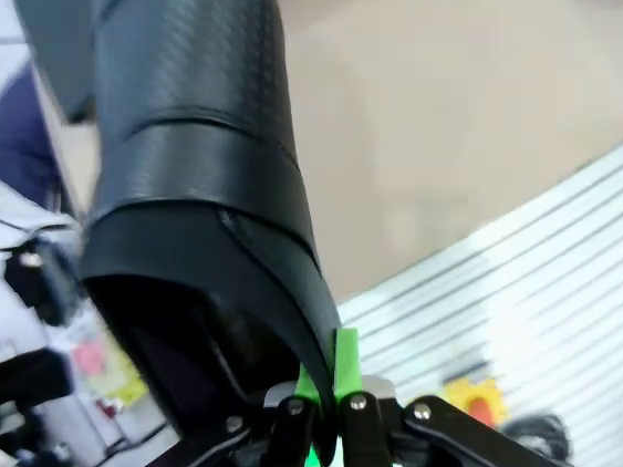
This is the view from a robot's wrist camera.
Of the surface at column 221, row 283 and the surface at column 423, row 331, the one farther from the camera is the surface at column 423, row 331.
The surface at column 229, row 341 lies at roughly 141 millimetres from the camera.
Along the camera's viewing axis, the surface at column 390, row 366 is 568 millimetres out.
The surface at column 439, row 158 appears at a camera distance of 393 millimetres.
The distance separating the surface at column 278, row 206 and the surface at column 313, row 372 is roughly 46 millimetres.
